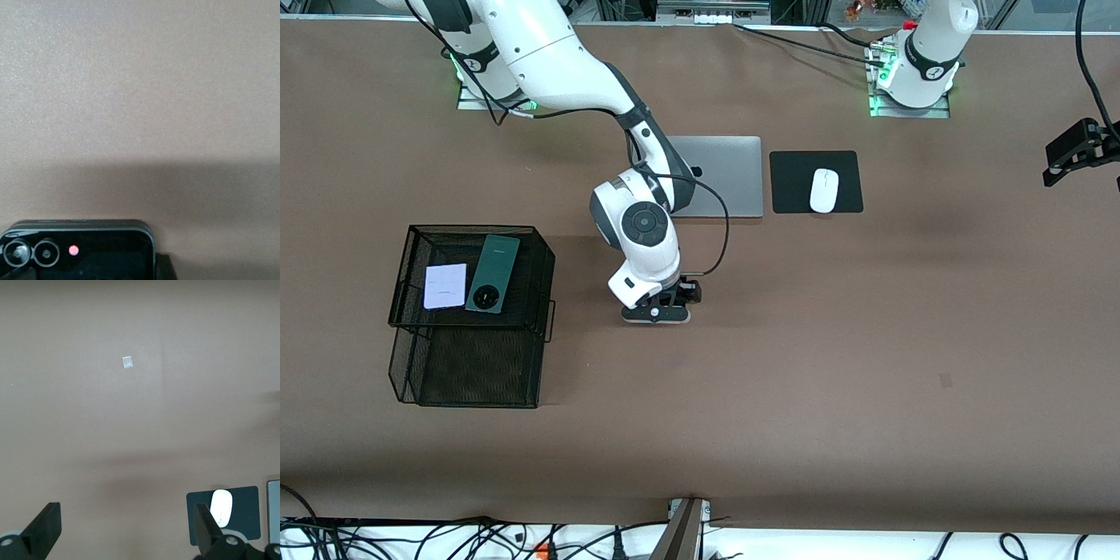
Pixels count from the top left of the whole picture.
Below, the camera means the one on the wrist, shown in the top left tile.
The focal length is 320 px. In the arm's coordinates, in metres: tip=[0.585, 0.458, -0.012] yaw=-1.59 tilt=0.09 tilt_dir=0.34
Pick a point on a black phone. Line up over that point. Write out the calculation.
Black phone: at (76, 272)
Going straight down, the gripper lands at: (95, 269)
Error right in the image ≈ -0.007 m
Error up in the image ≈ 0.008 m
Image right, in the arm's axes = (cos(yaw), sin(yaw)) = (cos(-1.59), sin(-1.59)) = (-0.019, -1.000)
Image up, in the arm's axes = (-sin(yaw), cos(yaw)) = (1.000, -0.019)
Move = error right · image right + error up · image up = -0.007 · (-0.019, -1.000) + 0.008 · (1.000, -0.019) = (0.008, 0.007) m
New position = tip + move = (0.585, 0.458) + (0.008, 0.007) = (0.593, 0.465) m
Distance to move = √(0.008² + 0.007²) = 0.011 m
Lined up to begin with (within 0.02 m)? 0.011 < 0.02, so yes
